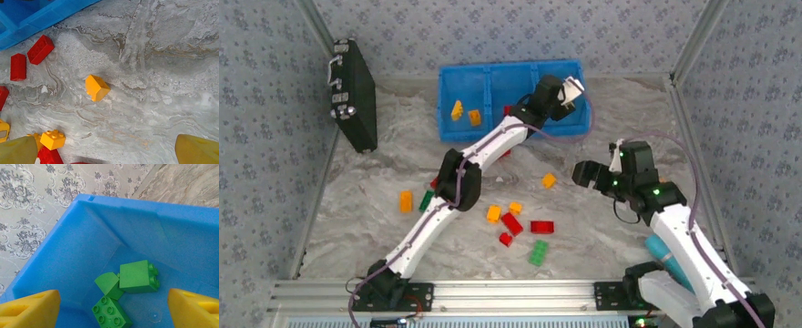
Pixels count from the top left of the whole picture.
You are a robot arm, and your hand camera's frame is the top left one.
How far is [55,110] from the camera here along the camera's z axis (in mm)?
313

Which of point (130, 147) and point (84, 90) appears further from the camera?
point (84, 90)

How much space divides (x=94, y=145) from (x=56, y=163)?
8.3cm

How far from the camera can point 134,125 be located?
0.231 m

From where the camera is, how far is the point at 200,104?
0.642 ft

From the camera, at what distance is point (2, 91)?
38.9 cm

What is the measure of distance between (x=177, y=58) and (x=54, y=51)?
0.251 meters

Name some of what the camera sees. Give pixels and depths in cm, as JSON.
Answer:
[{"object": "lone orange-yellow brick", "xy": [97, 87], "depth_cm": 23.6}]

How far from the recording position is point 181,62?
0.214 m

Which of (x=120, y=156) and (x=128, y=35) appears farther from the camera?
(x=128, y=35)

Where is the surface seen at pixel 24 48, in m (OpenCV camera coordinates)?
(-0.224, -0.090, 0.397)

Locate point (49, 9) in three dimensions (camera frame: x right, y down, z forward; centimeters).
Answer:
(-10.9, -13.3, 27.8)

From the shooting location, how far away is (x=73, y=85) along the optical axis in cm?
29.8

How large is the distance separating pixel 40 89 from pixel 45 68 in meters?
0.049

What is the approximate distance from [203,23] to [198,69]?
62 millimetres

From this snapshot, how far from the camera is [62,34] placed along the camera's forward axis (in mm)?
334

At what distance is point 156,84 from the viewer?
0.225 meters

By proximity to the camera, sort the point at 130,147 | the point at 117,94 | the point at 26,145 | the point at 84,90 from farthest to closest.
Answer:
the point at 84,90 > the point at 117,94 > the point at 130,147 > the point at 26,145
